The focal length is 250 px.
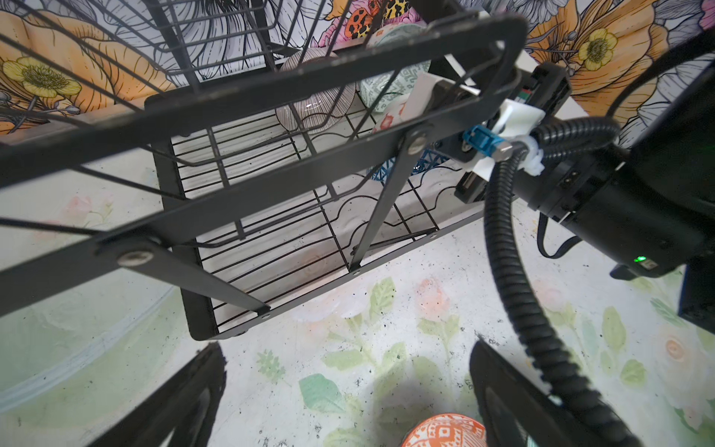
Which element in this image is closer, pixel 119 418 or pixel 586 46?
pixel 119 418

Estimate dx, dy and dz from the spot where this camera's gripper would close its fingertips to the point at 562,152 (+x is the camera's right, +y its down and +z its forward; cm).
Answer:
(12.7, -8.5, 5.4)

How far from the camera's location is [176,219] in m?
0.073

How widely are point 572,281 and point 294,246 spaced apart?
37.7cm

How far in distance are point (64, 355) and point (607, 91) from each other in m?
0.903

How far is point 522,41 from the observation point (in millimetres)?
77

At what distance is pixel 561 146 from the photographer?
0.146m

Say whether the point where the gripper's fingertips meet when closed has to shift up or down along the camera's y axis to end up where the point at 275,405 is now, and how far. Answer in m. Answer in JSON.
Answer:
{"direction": "down", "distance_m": 0.132}

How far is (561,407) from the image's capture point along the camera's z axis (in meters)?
0.062

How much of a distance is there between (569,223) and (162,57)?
529mm

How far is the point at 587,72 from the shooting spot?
1.650ft

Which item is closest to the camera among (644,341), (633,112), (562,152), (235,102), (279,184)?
(235,102)

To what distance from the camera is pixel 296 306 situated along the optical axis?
11.37 inches

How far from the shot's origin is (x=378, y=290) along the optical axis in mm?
312

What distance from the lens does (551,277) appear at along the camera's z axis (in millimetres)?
340

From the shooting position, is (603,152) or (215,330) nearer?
(603,152)

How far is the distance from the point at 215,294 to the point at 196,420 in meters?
0.062

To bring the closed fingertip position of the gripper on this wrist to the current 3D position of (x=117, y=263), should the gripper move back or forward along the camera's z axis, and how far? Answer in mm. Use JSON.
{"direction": "back", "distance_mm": 21}

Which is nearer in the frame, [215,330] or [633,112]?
[215,330]

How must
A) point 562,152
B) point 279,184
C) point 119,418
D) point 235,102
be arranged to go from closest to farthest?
point 235,102 < point 279,184 < point 562,152 < point 119,418

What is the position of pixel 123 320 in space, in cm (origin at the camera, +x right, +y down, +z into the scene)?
(-24.6, 10.8, 27.3)

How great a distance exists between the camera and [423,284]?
12.58 inches

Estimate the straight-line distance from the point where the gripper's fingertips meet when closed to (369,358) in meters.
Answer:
0.215

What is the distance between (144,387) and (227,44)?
44.8cm

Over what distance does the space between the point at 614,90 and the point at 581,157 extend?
517 mm

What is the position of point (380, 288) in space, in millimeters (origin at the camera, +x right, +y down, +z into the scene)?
(39, 85, 312)

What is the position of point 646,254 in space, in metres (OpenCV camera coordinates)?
(0.172, 0.021, 0.144)
